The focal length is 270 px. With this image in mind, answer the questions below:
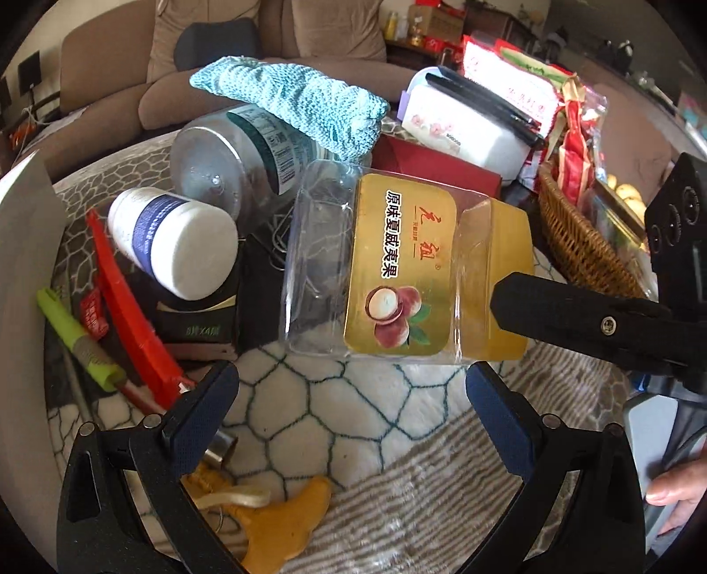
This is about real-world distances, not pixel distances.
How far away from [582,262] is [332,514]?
30.8 centimetres

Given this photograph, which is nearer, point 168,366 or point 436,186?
point 168,366

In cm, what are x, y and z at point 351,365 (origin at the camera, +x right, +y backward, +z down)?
(0.0, -15.5, 4.7)

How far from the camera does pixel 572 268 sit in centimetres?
23.1

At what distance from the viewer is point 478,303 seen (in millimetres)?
117

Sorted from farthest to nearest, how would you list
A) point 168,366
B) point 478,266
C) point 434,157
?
point 434,157 > point 478,266 > point 168,366

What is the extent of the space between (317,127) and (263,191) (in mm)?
45

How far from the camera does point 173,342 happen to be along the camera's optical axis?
11.8cm

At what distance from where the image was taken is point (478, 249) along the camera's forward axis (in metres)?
0.119

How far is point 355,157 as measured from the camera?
0.455 ft

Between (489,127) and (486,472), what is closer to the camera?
(486,472)

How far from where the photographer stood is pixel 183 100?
58.0 cm

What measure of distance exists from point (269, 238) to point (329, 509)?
188 mm

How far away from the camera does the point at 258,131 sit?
0.122m

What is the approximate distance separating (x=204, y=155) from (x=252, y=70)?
5.5 centimetres

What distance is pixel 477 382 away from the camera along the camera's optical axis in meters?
0.097

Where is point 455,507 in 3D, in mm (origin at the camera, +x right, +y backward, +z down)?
(59, -107, 126)
